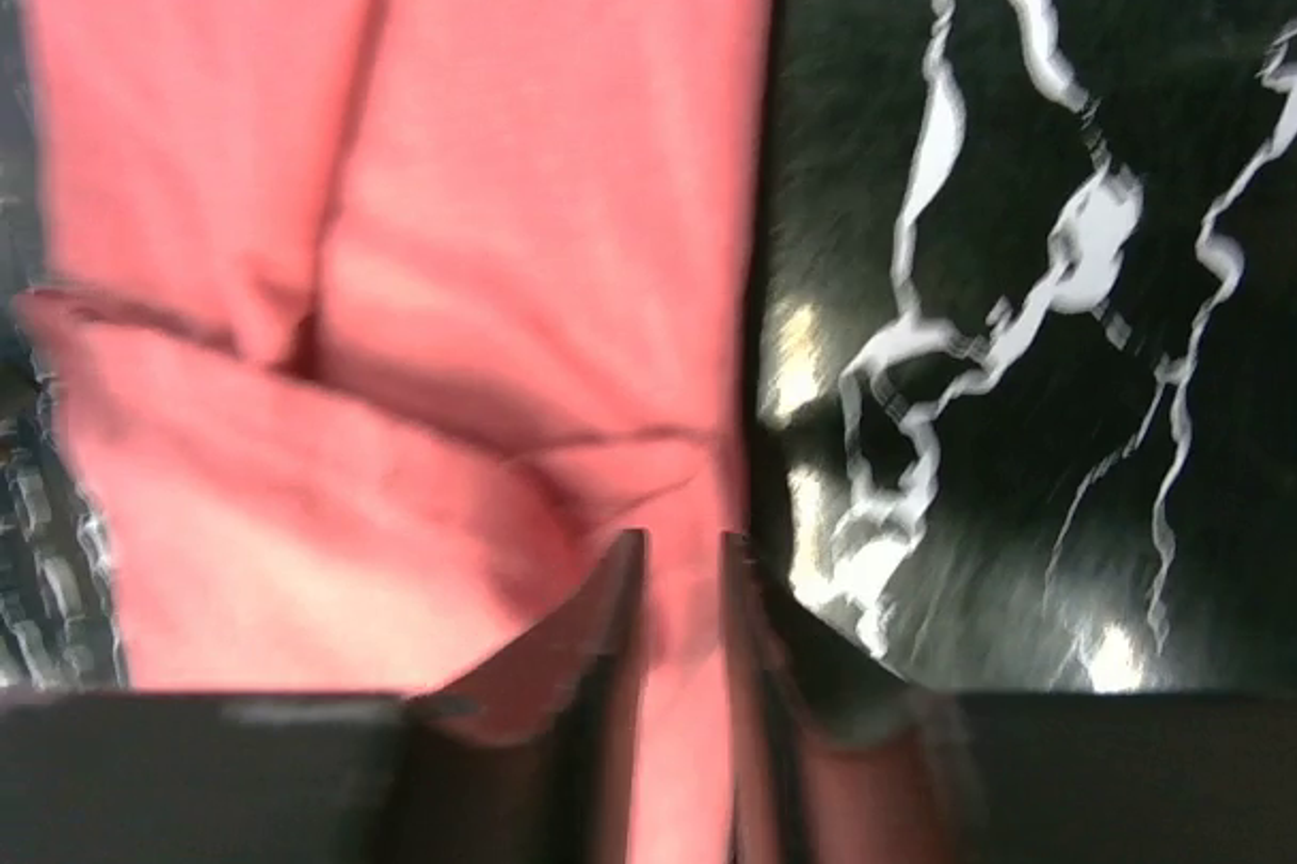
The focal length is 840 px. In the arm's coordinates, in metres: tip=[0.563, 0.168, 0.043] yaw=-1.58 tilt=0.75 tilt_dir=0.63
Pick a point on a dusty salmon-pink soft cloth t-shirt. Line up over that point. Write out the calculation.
Dusty salmon-pink soft cloth t-shirt: pixel (387, 323)
Going straight down, the gripper lands at: (737, 508)
Gap right in the image ~ -0.092 m
Gap up in the image ~ 0.032 m
Image right, in the arm's axes = (cos(yaw), sin(yaw)) = (cos(-1.58), sin(-1.58)) = (-0.009, -1.000)
Image up, in the arm's axes = (-sin(yaw), cos(yaw)) = (1.000, -0.009)
Move = gap right * image right + gap up * image up = -0.092 * (-0.009, -1.000) + 0.032 * (1.000, -0.009) = (0.033, 0.092) m
Goal = tip + move = (0.563, 0.168) + (0.033, 0.092) = (0.596, 0.260) m
Length of the move = sqrt(0.033**2 + 0.092**2) = 0.098 m
Lined up to begin with (within 0.02 m)? 0.098 >= 0.02, so no
